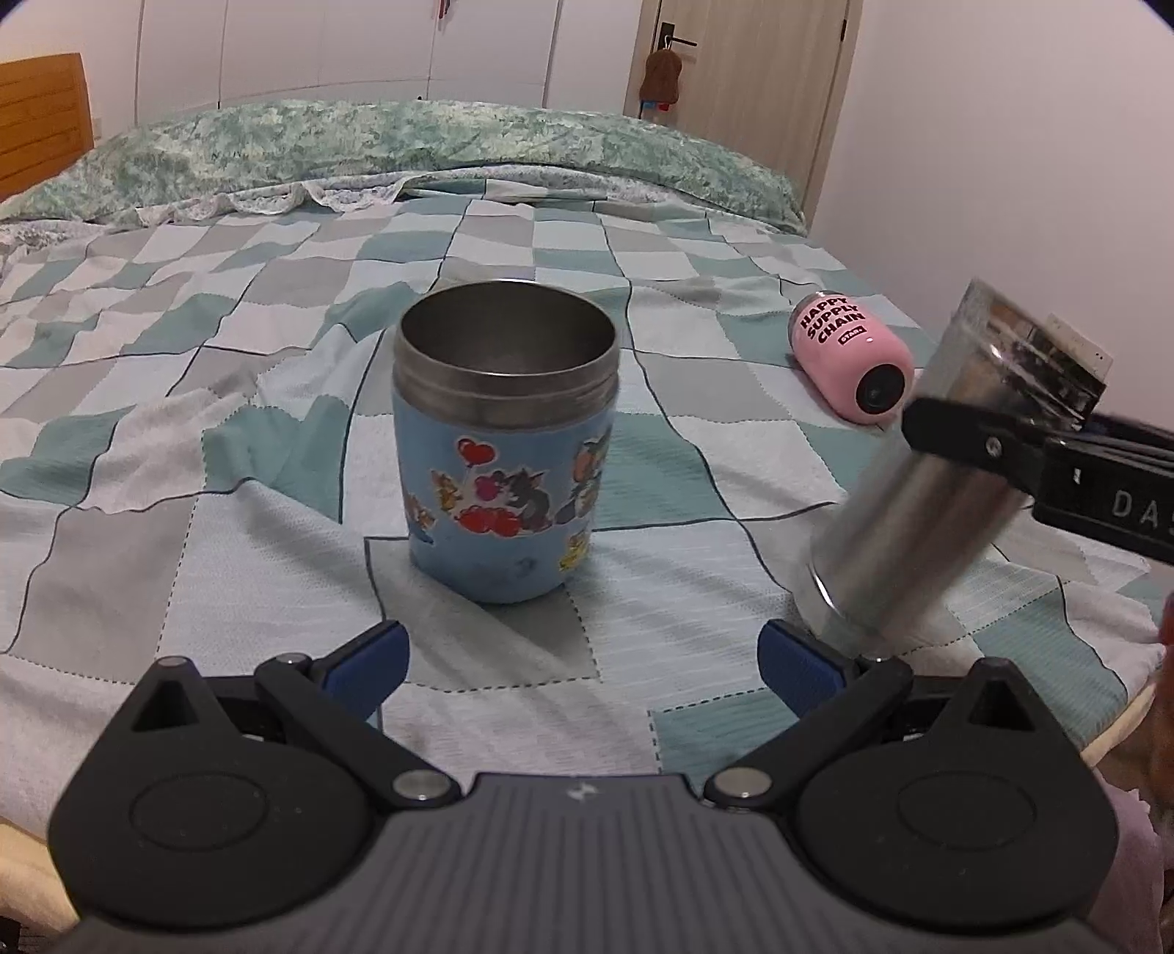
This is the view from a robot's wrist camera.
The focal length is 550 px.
Width of the blue cartoon-sticker cup at <507, 456> please.
A) 0.08m B) 0.02m C) 0.04m
Answer: A) 0.08m
Given the pink cup at <851, 357> and the green patterned quilt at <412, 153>, return the one closer to the camera.
A) the green patterned quilt B) the pink cup
Answer: B) the pink cup
The blue cartoon-sticker cup at <507, 456> — how long is it?
A) 0.03m B) 0.26m C) 0.07m D) 0.13m
Answer: D) 0.13m
Which is the more faraway one, the door or the steel cup at <946, 478>?
A) the steel cup B) the door
Answer: B) the door
